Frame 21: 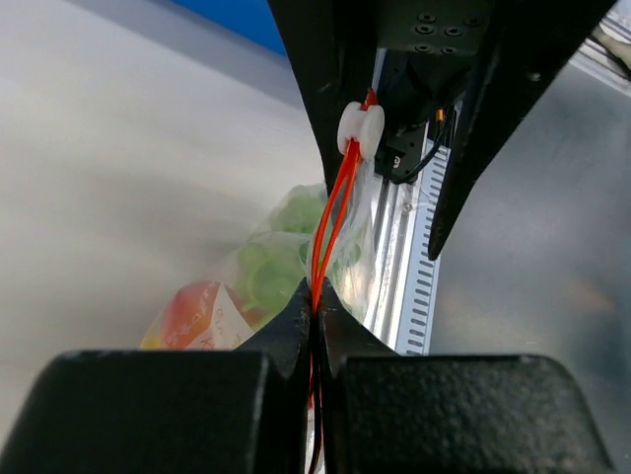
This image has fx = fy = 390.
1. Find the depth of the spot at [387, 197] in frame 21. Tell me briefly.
Close to 0.444 metres.
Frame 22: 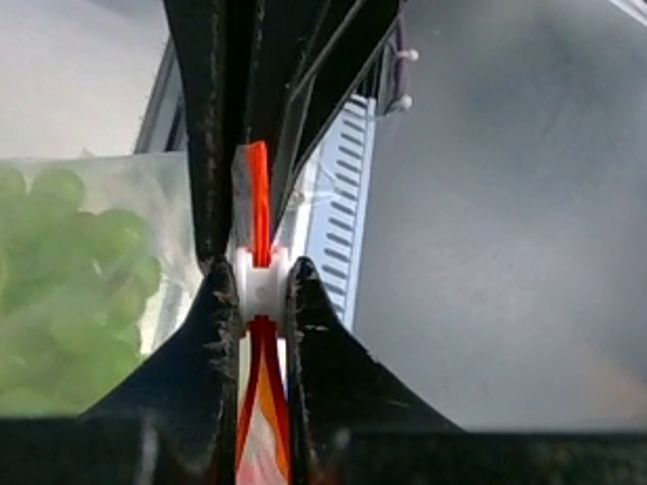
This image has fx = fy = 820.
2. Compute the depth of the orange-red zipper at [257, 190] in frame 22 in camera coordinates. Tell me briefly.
Approximately 0.154 metres.
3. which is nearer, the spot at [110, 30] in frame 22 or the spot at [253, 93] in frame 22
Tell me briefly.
The spot at [253, 93] in frame 22 is nearer the lens.
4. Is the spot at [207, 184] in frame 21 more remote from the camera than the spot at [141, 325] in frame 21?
Yes.
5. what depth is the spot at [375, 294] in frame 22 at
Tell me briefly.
The spot at [375, 294] in frame 22 sits about 0.515 metres away.
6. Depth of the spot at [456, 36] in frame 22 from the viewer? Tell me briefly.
Its depth is about 0.660 metres.
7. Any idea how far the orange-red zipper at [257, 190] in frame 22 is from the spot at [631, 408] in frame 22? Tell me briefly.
It comes to 0.535 metres.
